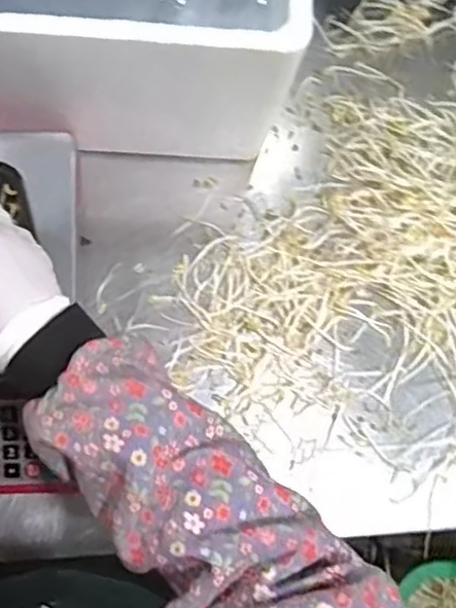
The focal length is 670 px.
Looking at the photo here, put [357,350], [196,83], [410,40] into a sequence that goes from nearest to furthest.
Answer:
[196,83], [357,350], [410,40]

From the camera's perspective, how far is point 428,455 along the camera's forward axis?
658mm

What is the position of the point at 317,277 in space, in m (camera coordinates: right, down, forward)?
(0.084, -0.028, 0.672)

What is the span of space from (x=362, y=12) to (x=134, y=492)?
62.0 centimetres

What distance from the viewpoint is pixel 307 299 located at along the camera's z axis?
66.5 centimetres

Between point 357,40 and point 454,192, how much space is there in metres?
0.203

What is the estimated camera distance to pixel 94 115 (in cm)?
62.0

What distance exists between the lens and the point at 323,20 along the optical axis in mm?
755

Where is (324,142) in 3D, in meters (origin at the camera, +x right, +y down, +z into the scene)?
(0.099, -0.172, 0.715)

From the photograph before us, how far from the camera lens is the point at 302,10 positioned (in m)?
0.521

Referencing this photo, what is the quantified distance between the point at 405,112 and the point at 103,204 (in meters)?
0.334

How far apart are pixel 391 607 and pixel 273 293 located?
36.0cm

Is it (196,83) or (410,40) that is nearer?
(196,83)

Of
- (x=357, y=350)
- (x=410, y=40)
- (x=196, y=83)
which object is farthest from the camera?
(x=410, y=40)

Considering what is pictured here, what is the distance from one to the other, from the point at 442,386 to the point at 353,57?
0.363m

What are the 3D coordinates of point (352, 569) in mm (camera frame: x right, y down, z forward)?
(58, 128, 346)

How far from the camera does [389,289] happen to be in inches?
26.92

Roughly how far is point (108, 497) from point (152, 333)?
270 millimetres

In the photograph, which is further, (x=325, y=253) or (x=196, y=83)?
(x=325, y=253)

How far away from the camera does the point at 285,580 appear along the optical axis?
0.349 m

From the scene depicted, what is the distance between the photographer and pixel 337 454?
2.117ft

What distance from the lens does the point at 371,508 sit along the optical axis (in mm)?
638
